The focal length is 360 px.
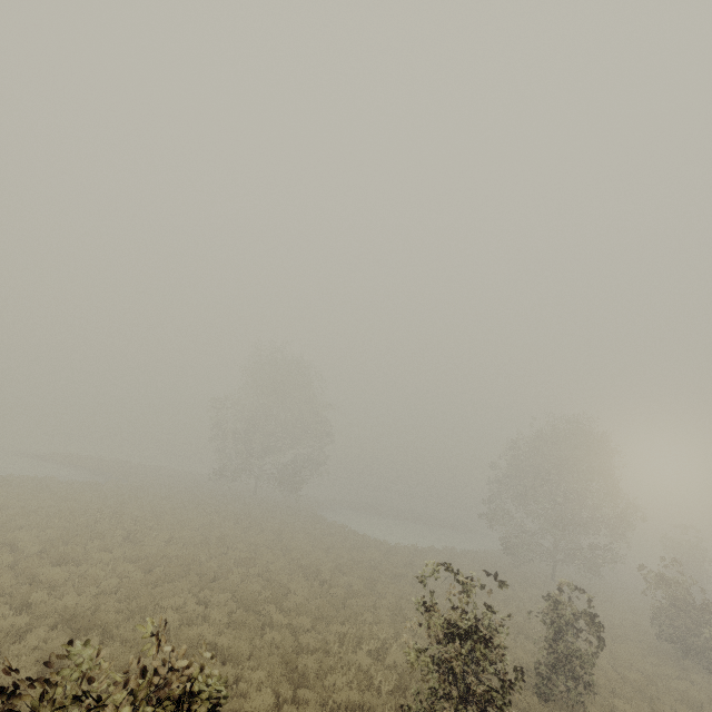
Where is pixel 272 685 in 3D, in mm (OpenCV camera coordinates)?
(-2072, 8136, 8781)

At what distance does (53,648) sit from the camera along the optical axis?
809 centimetres

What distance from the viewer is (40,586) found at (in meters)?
10.1

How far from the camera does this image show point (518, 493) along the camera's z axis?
97.9 feet

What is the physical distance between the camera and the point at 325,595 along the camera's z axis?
15.5 meters

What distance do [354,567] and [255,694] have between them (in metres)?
14.9

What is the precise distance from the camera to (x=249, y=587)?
1343 cm

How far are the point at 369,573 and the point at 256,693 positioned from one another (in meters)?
14.0

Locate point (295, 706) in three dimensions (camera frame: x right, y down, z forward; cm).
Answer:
(-141, 814, 826)

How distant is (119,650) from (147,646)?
21.6 feet

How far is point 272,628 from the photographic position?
11953 mm

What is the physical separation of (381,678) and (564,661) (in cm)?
594

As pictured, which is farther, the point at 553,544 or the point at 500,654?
the point at 553,544

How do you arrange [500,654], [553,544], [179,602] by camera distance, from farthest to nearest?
[553,544] → [179,602] → [500,654]

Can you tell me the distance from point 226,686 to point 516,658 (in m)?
14.1

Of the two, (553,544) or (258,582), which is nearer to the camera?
(258,582)

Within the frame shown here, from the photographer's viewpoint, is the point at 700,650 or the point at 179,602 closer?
the point at 179,602

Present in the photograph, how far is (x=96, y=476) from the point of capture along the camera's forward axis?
1355 inches

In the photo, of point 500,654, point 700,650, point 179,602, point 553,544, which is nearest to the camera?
point 500,654
